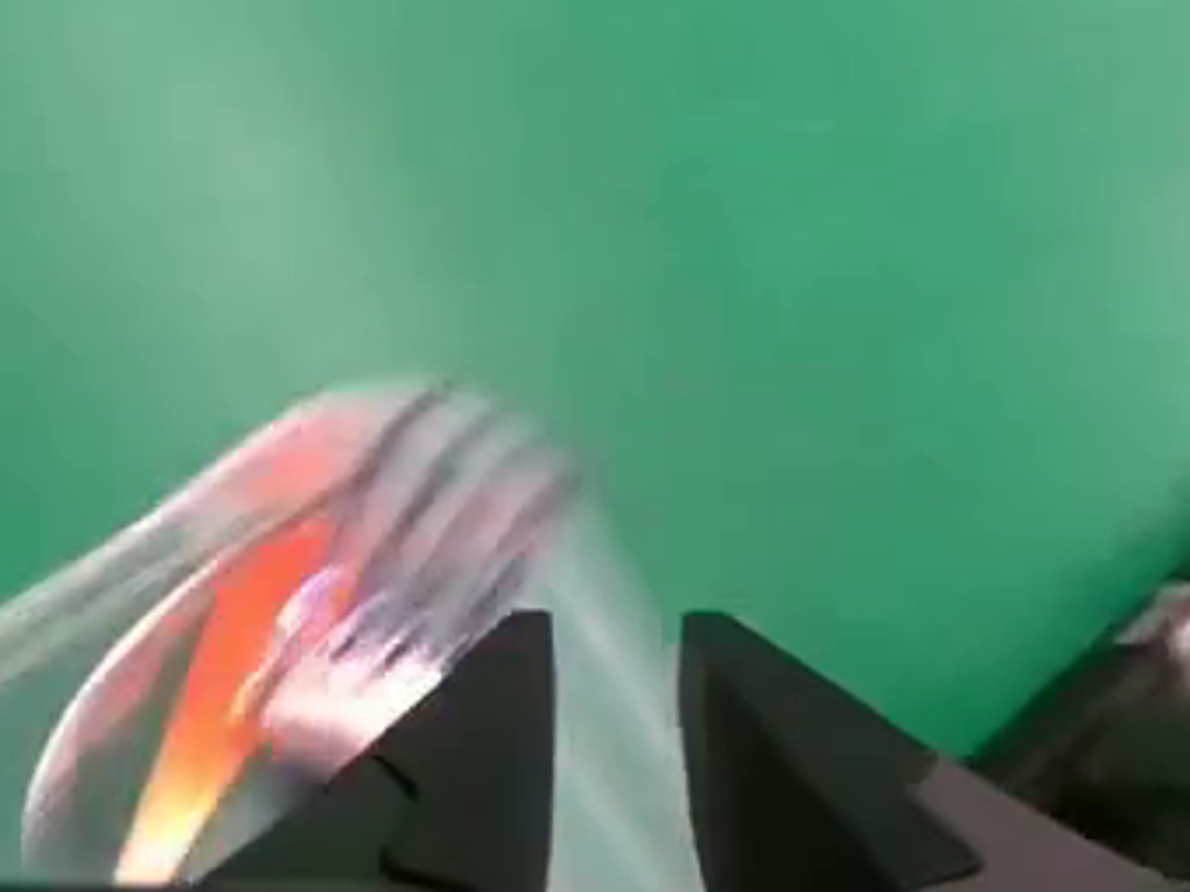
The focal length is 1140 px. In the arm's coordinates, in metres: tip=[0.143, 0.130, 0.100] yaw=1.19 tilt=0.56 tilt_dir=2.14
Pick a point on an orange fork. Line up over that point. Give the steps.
Orange fork: at (211, 718)
Where the gripper would land: (373, 616)
Gap right in the image ≈ -0.029 m
Gap up in the image ≈ -0.017 m
Image right, in the arm's axes = (cos(yaw), sin(yaw)) = (cos(1.19), sin(1.19)) = (0.372, 0.928)
Image up, in the arm's axes = (-sin(yaw), cos(yaw)) = (-0.928, 0.372)
Move = gap right * image right + gap up * image up = -0.029 * (0.372, 0.928) + (-0.017) * (-0.928, 0.372) = (0.005, -0.033) m
Target = tip + move = (0.143, 0.130) + (0.005, -0.033) = (0.148, 0.097) m
Length of the move = sqrt(0.005^2 + (-0.033)^2) = 0.033 m
Lined up before the move (within 0.02 m)? 0.033 >= 0.02, so no
